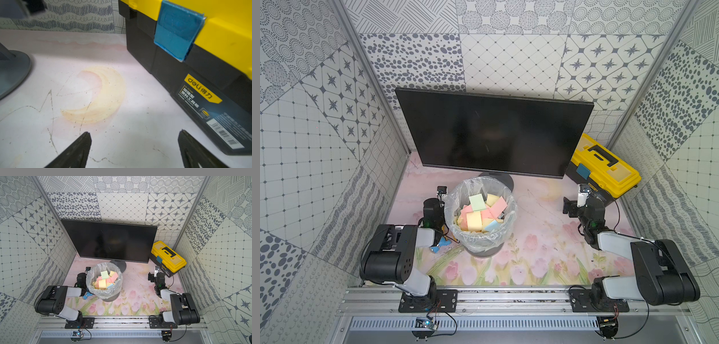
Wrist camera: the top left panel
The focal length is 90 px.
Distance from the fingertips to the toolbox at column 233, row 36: 12.8 cm.
